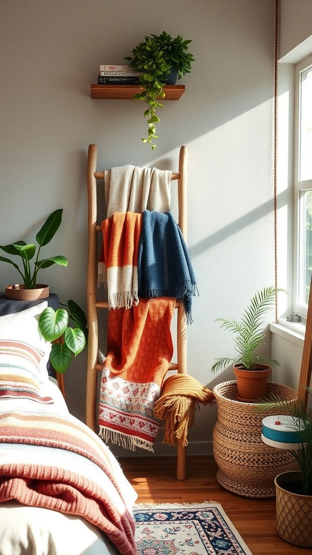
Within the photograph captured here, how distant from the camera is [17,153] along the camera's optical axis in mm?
2832

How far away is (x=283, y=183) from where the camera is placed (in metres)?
2.97

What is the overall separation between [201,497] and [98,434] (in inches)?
23.1

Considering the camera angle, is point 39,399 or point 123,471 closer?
point 39,399

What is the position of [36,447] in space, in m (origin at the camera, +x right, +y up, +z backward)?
(-0.32, -0.45, -1.46)

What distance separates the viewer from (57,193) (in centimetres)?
288

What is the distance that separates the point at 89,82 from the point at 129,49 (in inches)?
10.5

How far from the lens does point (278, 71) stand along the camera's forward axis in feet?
9.56

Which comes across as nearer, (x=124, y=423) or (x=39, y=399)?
(x=39, y=399)

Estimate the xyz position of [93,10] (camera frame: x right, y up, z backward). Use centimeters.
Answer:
(-32, 137, -281)

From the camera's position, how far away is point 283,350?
2875 millimetres

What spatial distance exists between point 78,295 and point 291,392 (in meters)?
1.19

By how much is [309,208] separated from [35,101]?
1.51 meters

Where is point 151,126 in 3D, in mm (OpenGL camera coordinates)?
(-23, 761, -2752)

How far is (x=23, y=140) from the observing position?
111 inches

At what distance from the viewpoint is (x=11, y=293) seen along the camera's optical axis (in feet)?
8.58

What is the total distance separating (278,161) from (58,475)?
2.15 metres

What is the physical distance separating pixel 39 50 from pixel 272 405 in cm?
208

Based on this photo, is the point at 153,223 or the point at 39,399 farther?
the point at 153,223

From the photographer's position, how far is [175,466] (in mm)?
2867

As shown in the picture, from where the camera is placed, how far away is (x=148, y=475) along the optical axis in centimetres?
276
